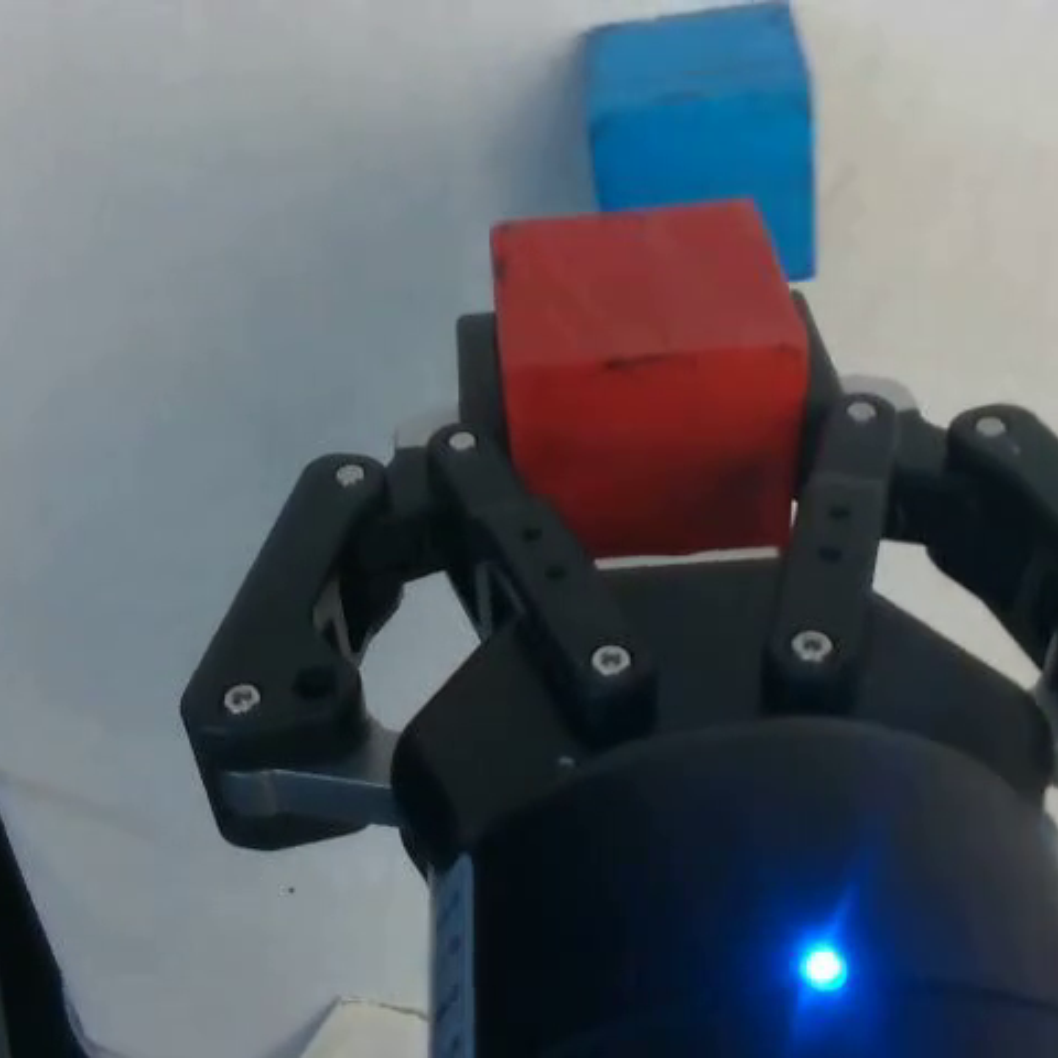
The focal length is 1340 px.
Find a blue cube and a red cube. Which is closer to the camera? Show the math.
Blue cube: pixel (699, 115), depth ~ 29.7 cm
Red cube: pixel (653, 373), depth ~ 18.7 cm
Depths: 18.7 < 29.7
Closer: red cube
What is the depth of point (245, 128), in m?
0.359
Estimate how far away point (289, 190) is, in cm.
37.0
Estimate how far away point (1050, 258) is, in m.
0.368
